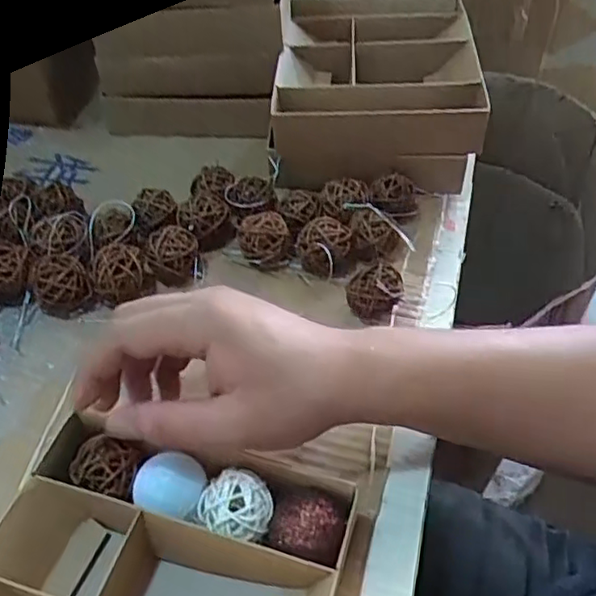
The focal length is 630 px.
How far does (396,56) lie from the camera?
0.538m

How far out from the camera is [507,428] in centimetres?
34.6

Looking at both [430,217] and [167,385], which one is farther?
[430,217]

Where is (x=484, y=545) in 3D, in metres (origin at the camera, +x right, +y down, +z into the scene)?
(0.130, 0.173, 0.443)

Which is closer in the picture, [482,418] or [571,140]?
[482,418]

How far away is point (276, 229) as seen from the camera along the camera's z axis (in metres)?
0.459

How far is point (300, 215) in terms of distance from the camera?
484 millimetres

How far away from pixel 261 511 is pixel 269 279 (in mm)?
196

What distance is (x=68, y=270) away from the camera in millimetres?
434

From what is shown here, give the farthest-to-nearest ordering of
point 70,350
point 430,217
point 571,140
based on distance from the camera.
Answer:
point 571,140, point 430,217, point 70,350

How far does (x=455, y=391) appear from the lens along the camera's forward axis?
1.093 feet

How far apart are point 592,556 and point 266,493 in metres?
0.272

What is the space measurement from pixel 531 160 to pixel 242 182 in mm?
745

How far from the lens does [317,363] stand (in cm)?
30.5

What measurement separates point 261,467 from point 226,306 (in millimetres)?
91

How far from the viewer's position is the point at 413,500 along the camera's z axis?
36.2cm

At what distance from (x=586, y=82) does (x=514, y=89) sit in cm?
18.6

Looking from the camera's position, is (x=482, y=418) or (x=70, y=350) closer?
(x=482, y=418)

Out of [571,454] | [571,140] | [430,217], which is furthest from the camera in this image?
[571,140]

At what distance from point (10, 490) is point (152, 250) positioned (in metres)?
0.179

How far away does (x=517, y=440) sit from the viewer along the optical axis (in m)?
0.351

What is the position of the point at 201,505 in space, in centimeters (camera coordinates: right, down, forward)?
(-5.0, 10.7, 32.7)

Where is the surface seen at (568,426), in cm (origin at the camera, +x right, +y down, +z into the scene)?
(14.6, 7.0, 34.4)
